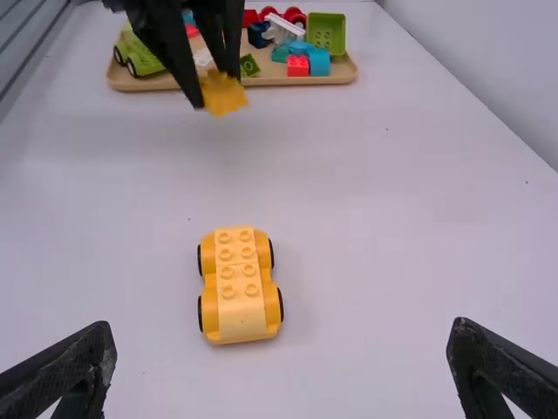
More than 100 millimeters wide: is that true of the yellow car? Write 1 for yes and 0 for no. 0
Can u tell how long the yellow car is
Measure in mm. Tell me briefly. Probably 86 millimeters.
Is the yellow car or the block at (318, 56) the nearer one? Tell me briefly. The yellow car, by the look of it.
